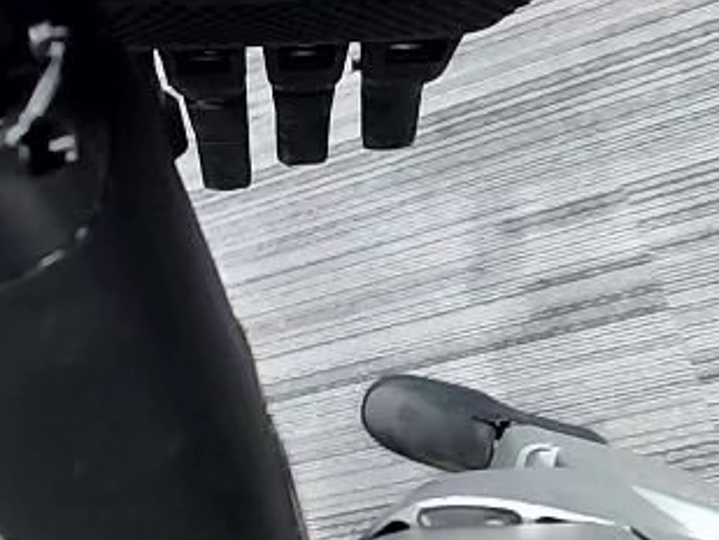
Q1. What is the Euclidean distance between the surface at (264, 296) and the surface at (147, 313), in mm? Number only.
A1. 567

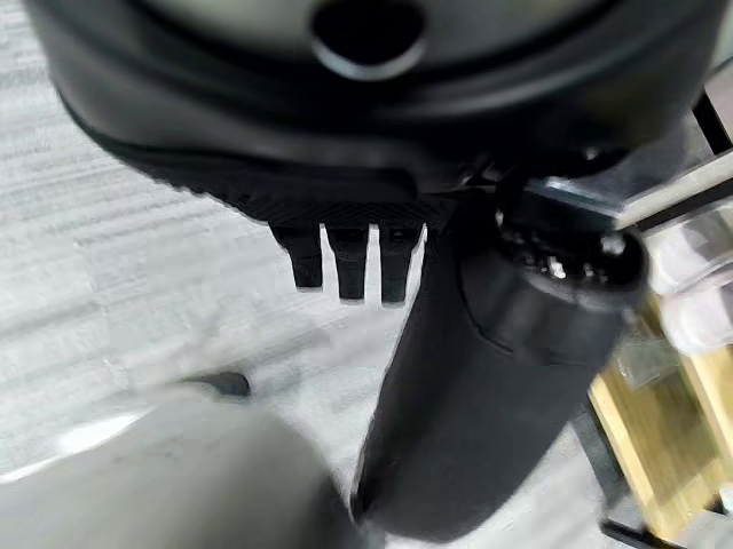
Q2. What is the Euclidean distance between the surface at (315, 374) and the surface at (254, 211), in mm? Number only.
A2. 488

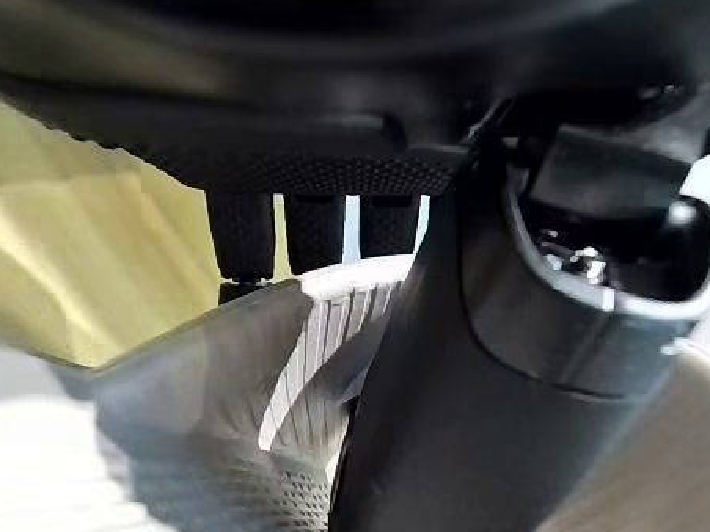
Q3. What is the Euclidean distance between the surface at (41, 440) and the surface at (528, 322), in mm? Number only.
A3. 70

